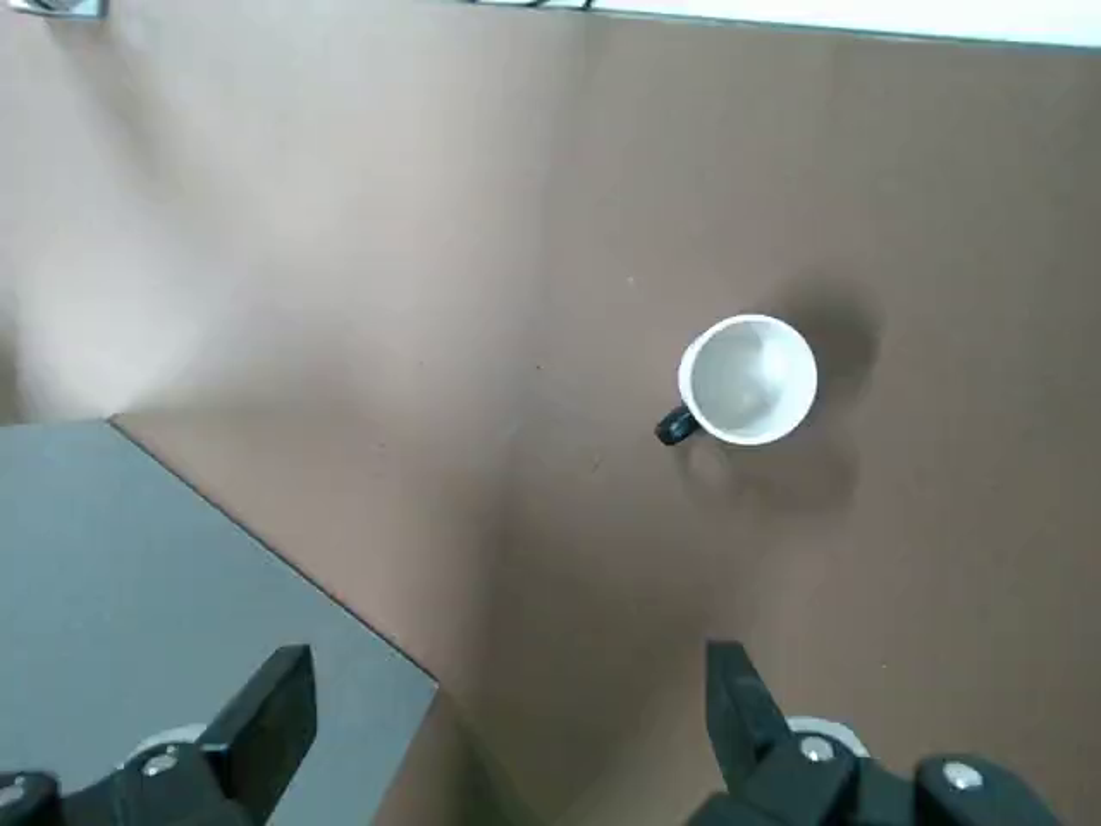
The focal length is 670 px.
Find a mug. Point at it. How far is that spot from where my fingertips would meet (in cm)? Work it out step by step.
Where the fingertips would meet: at (516, 649), depth ≈ 15.6 cm
Mug: at (747, 377), depth ≈ 56.6 cm
Forward = object depth - fingertip depth = 56.6 - 15.6 = 41.0 cm
Right of the fingertips ≈ 17.4 cm
Down from the fingertips ≈ -8.7 cm
Distance = √(forward² + right² + down²) = √(41.0² + 17.4² + (-8.7)²) = 45.4 cm
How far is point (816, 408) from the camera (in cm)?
56.5
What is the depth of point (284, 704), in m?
0.12
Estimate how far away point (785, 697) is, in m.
0.58
